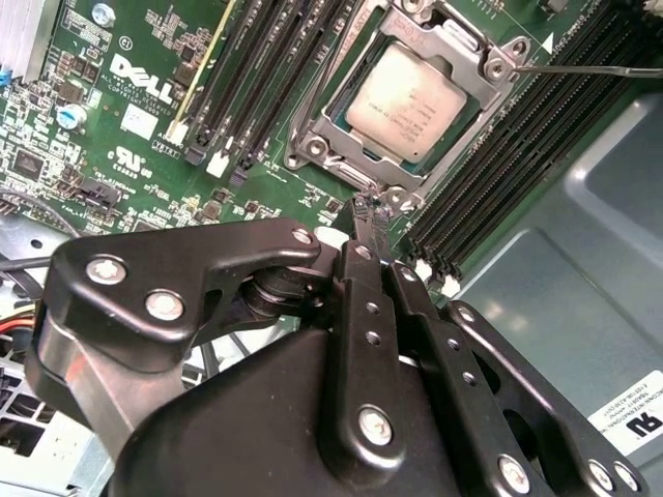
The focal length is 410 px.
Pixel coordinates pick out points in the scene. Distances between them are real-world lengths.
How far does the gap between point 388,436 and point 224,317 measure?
5.8 centimetres

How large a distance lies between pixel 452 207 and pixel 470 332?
110 mm

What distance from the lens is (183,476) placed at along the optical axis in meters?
0.051

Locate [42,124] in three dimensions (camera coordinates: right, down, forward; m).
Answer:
(-0.126, -0.053, 0.178)

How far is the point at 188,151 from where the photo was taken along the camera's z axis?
0.170 meters

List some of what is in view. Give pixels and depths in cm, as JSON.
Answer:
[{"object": "cpu cover", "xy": [358, 157], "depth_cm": 18.8}, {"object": "green motherboard", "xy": [155, 135], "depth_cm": 18.4}, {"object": "thin metal locking lever", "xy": [591, 69], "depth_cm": 14.0}]

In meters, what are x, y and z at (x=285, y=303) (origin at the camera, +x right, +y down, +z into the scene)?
(-0.013, 0.017, 0.116)

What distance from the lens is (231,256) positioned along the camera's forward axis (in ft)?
0.307

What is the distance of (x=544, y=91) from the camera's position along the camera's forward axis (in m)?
0.184

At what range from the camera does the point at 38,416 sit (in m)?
0.196

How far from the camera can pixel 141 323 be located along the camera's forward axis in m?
0.066

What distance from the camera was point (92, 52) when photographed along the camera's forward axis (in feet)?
0.539

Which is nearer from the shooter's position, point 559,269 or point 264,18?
point 264,18

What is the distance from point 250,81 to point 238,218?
2.69 inches

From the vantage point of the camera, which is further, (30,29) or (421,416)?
(30,29)

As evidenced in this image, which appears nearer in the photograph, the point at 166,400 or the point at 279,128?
the point at 166,400

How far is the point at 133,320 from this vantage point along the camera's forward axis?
0.217 feet

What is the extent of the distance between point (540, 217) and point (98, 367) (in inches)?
8.10
